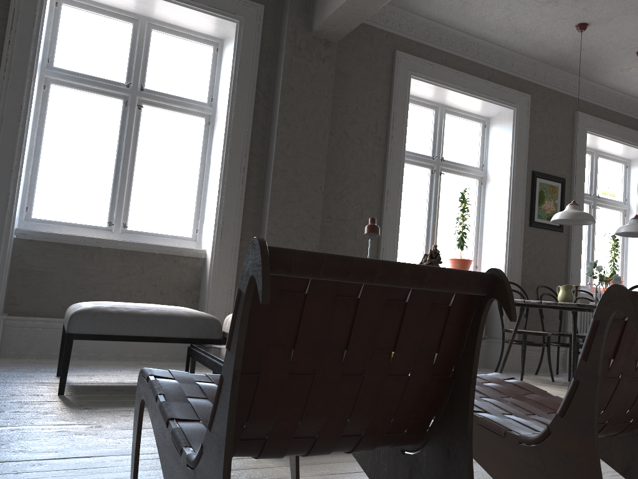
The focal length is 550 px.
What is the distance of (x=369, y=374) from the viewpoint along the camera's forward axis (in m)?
1.05

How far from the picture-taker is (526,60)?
5918 millimetres

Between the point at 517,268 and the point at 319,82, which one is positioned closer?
the point at 319,82

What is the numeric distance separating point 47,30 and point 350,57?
2.46 metres

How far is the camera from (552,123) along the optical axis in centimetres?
622

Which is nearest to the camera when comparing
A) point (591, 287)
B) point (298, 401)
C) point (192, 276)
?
point (298, 401)

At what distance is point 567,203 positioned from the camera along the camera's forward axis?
6.28m

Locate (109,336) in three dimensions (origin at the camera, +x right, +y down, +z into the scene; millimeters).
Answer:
(-1245, 518, 2950)

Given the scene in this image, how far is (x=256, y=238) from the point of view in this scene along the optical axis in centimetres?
84

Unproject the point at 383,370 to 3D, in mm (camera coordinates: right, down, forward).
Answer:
(78, 251, 1063)

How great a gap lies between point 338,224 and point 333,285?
3929mm

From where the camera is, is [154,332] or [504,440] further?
[154,332]

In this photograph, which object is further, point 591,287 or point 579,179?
point 591,287

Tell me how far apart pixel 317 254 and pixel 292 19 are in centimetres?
410

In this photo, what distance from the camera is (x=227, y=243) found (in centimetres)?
437

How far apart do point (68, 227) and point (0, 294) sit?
2.44 feet

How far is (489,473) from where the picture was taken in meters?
1.51

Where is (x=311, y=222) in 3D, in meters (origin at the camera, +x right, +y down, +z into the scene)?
(-0.26, -0.14, 4.53)

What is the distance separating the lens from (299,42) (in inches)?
180

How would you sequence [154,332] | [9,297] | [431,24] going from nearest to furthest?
[154,332] → [9,297] → [431,24]

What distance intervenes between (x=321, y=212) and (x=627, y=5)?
317 cm

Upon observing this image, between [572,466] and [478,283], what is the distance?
1.89ft

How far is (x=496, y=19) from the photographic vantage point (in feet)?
16.9
